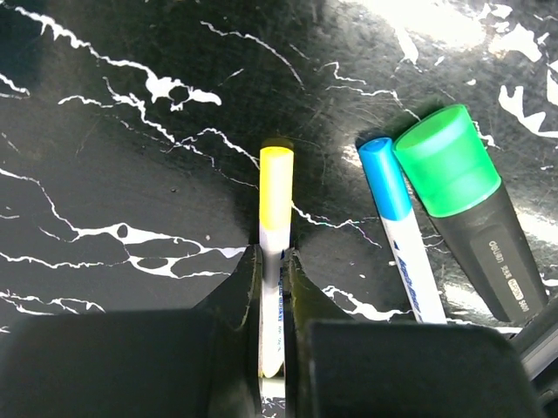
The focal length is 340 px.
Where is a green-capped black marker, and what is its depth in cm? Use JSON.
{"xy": [446, 163], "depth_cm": 11.2}
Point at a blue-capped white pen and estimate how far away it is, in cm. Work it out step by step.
Location: (382, 170)
Edges: (388, 237), (418, 228)
Span in the image = sqrt((418 - 388)**2 + (237 - 228)**2) = 31 px
Physical span ~ 1.2 cm
Depth = focal length * physical span / span in the image = 340 * 1.2 / 31 = 13.2 cm
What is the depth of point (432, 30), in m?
0.109
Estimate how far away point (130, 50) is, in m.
0.114
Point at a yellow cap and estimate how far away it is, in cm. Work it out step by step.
Location: (275, 158)
Edges: (276, 146), (276, 229)
Span in the image = 229 - 146 = 83 px
Physical span ~ 3.2 cm
Depth = focal length * physical span / span in the image = 340 * 3.2 / 83 = 13.1 cm
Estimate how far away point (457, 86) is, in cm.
11.7
